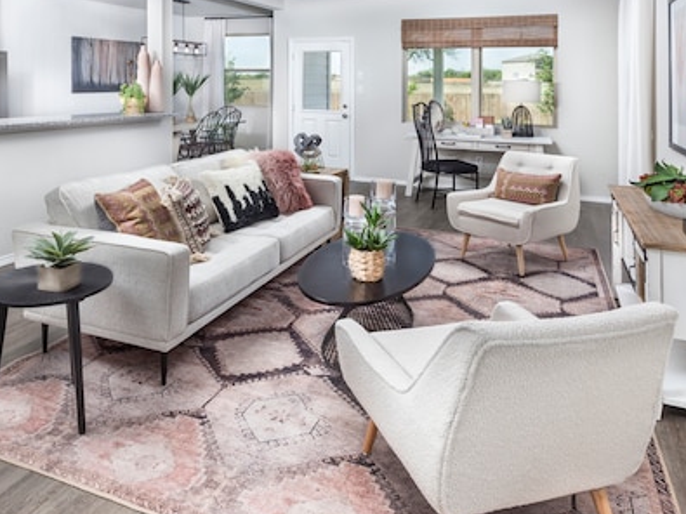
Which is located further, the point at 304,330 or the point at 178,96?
the point at 178,96

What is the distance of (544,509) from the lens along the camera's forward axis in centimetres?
203

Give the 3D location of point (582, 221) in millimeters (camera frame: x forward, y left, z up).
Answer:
(6481, -2252, 342)

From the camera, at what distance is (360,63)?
8.45m

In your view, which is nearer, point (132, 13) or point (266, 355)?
point (266, 355)

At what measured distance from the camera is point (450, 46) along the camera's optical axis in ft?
26.3

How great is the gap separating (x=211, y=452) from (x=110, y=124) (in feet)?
12.7

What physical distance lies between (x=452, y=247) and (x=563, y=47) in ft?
11.6

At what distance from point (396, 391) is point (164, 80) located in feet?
15.6

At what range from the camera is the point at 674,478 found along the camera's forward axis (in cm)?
224

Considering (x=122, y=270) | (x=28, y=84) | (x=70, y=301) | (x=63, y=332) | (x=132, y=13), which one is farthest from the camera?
(x=132, y=13)

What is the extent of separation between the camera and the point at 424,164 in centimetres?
730

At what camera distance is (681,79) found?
4.21 meters

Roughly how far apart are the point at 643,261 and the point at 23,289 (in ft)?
7.97

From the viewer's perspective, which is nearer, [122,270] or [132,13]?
[122,270]

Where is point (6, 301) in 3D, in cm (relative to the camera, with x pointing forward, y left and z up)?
(215, 113, -15)

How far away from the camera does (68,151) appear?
4.97 m

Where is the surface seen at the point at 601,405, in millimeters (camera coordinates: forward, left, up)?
(1618, -600, -345)

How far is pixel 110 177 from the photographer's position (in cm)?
326

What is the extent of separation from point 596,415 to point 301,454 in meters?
1.03

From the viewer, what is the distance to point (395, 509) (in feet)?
6.53

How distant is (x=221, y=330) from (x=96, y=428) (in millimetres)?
1082

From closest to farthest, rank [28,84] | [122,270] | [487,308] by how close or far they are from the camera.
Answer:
[122,270], [487,308], [28,84]
